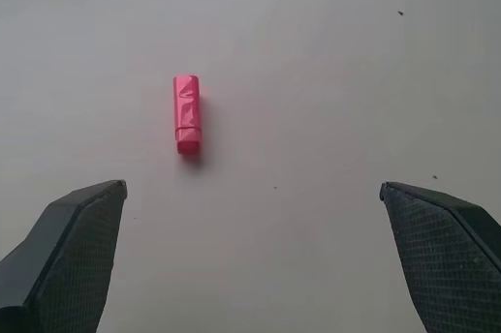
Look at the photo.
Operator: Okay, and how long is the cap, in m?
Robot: About 0.033 meters
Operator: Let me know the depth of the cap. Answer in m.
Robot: About 0.147 meters
